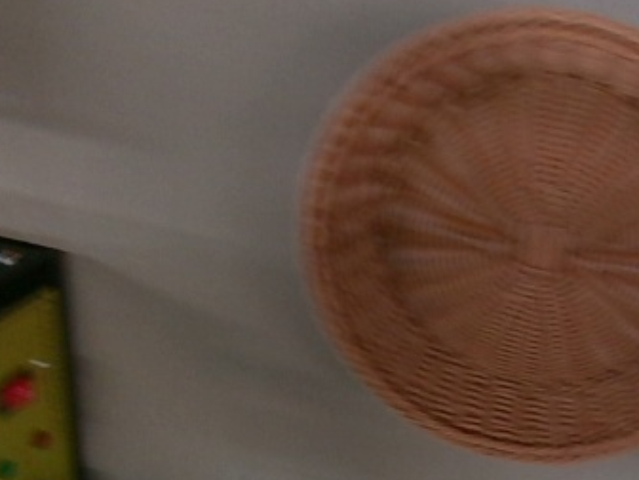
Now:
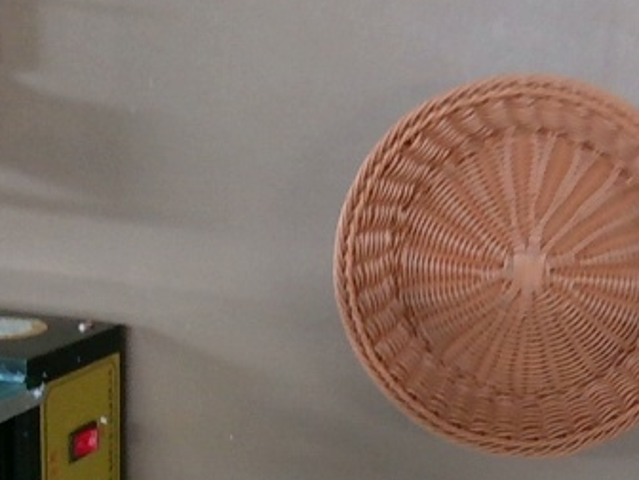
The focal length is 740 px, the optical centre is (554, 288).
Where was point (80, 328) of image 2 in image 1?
[3, 261]
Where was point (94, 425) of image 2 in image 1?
[24, 371]
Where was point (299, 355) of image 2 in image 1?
[265, 306]
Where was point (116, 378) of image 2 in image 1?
[51, 312]
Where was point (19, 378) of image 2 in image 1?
out of view
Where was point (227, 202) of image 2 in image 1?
[173, 119]
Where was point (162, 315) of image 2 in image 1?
[103, 244]
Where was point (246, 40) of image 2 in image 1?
out of view
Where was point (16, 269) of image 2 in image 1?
out of view
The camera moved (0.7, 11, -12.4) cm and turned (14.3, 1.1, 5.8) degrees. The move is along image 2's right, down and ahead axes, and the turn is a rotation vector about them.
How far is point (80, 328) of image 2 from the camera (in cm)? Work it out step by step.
In image 1: (3, 261)
Lens distortion: small
Corrected for the turn = (3, 261) rotated by (-14.3, -1.1, -5.8) degrees = (-28, 509)
Shift in y = 509 - 328 = 181 px
Pixels from centre = 509 - 288 = 221 px
Depth = (focal length * move down - pixels from centre * move ahead) / shift = (740 * 11 - 221 * (-12.4)) / 181 = (8140 - (-2740.4)) / 181 = 10880.4 / 181 = 60.1 cm
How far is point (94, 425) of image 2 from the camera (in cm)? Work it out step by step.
In image 1: (24, 371)
Lens distortion: small
Corrected for the turn = (24, 371) rotated by (-14.3, -1.1, -5.8) degrees = (-16, 631)
Shift in y = 631 - 425 = 206 px
Pixels from centre = 631 - 288 = 343 px
Depth = (focal length * move down - pixels from centre * move ahead) / shift = (740 * 11 - 343 * (-12.4)) / 206 = (8140 - (-4253.2)) / 206 = 12393.2 / 206 = 60.2 cm
